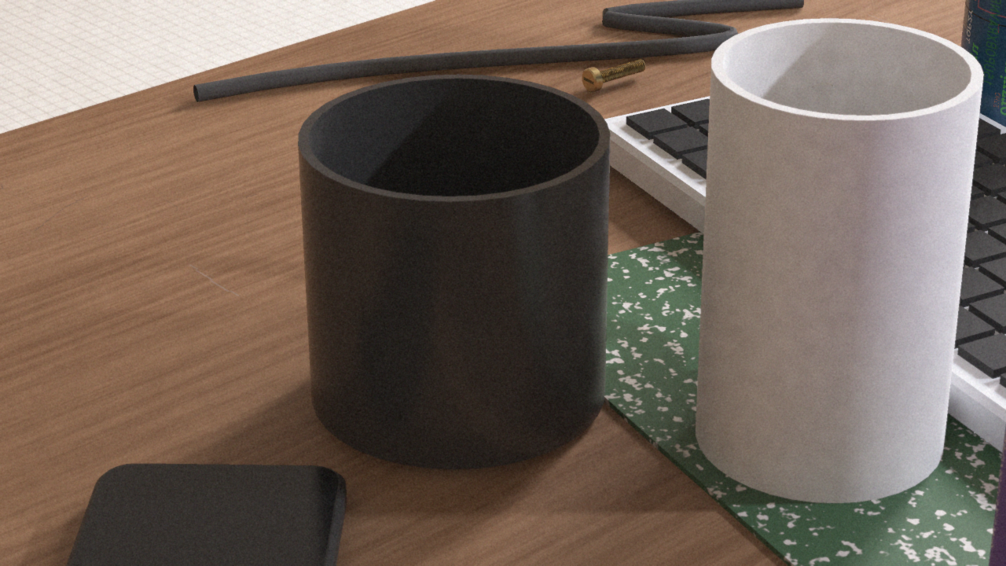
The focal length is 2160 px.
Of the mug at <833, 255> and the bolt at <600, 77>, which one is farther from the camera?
the bolt
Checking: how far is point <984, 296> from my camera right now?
around 656 millimeters
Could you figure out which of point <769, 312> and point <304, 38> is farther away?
point <304, 38>
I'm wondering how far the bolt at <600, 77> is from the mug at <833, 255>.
around 302 millimeters
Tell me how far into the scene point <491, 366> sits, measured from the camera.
around 587 millimeters
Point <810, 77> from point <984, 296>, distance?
around 104 millimeters
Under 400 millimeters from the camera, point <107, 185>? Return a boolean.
false
